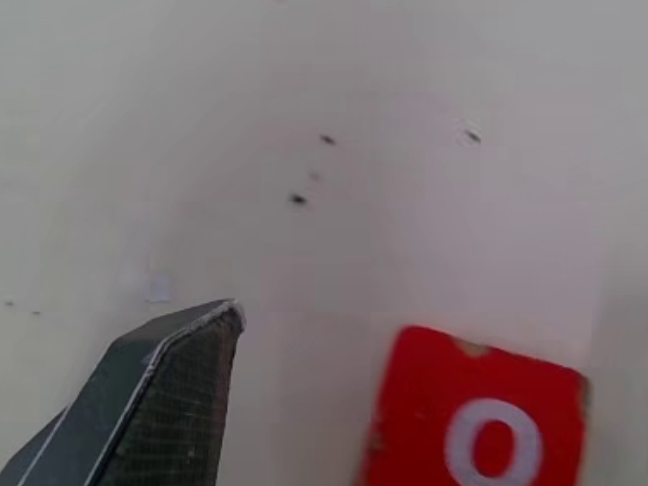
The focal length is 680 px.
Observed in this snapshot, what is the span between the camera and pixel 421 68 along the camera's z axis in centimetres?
13.3

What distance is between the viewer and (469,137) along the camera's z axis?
0.127m

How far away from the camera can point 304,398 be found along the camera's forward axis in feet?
0.340

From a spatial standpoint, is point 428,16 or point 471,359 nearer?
point 471,359

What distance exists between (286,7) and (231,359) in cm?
7.4

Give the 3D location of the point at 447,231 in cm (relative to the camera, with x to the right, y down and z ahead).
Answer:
(2.2, -0.2, 11.8)

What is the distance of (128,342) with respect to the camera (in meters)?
0.077

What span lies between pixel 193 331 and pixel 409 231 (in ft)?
0.155

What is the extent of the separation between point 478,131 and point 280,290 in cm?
4.8

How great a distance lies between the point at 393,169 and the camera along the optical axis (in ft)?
0.407

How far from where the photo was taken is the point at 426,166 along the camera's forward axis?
0.124 metres

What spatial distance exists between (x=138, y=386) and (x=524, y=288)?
0.068 meters

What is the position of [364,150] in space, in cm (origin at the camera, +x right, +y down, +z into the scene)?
(0.8, -1.7, 12.6)

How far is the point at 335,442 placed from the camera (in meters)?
0.100

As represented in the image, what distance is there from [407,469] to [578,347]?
0.120ft

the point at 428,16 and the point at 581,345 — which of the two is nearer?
the point at 581,345

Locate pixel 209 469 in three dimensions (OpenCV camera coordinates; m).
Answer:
(-0.014, 0.029, 0.085)

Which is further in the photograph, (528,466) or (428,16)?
(428,16)

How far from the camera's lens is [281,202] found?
12.1 cm

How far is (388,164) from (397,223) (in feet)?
0.040

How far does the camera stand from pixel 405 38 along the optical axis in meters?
0.136
